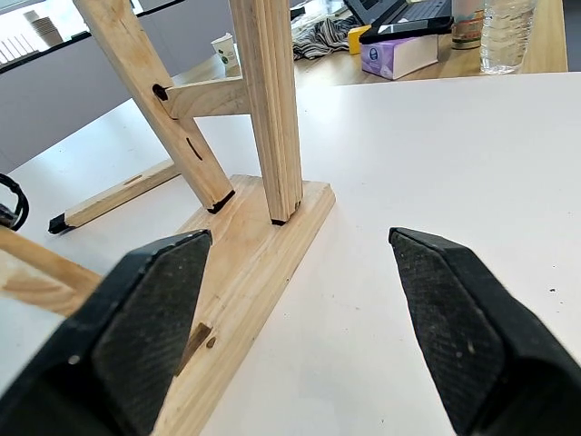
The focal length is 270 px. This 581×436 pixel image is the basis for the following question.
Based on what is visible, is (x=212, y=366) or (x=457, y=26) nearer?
(x=212, y=366)

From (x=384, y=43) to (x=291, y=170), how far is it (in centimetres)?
42.6

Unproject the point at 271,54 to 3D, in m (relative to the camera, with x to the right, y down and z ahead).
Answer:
(-0.014, -0.101, 0.160)

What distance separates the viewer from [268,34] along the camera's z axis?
0.153 m

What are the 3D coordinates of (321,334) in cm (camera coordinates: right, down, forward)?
(1.8, 7.3, 18.7)

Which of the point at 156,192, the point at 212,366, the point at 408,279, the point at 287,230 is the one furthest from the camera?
the point at 156,192

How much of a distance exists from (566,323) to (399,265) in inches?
5.07

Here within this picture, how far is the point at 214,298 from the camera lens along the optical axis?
20.4 cm

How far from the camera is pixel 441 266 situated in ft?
0.221

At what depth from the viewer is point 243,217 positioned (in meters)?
0.265

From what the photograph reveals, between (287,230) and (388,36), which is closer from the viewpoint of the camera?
(287,230)

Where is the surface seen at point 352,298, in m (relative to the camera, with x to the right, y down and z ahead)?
(0.041, 0.051, 0.199)

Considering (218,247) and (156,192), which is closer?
(218,247)

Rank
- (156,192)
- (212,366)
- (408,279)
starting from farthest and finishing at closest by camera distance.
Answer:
1. (156,192)
2. (212,366)
3. (408,279)

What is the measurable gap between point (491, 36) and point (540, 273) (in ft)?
1.296

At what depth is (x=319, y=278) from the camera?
22.0cm

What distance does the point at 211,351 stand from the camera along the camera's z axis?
0.574ft

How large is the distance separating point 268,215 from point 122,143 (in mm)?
544

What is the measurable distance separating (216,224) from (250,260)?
0.237 feet

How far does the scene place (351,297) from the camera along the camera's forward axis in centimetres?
19.9

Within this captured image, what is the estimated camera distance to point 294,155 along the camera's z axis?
21.4 cm

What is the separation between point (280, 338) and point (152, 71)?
0.747 feet

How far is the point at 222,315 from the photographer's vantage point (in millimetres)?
191
